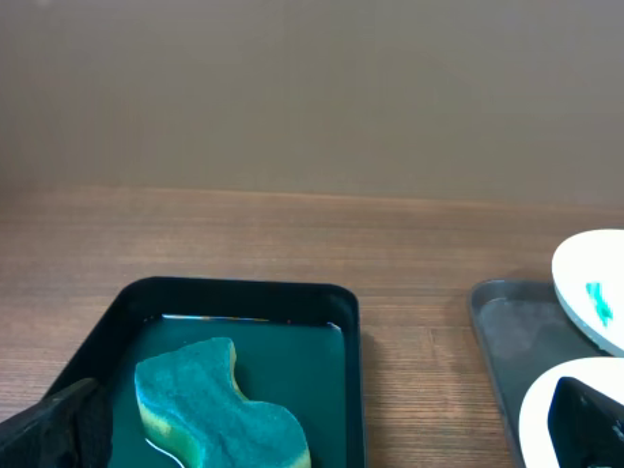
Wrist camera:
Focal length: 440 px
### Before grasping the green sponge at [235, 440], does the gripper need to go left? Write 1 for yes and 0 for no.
1

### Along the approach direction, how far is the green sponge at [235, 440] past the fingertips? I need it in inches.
about 3.9 in

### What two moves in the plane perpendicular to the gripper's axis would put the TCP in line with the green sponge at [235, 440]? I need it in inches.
left 2.0 in / down 5.1 in

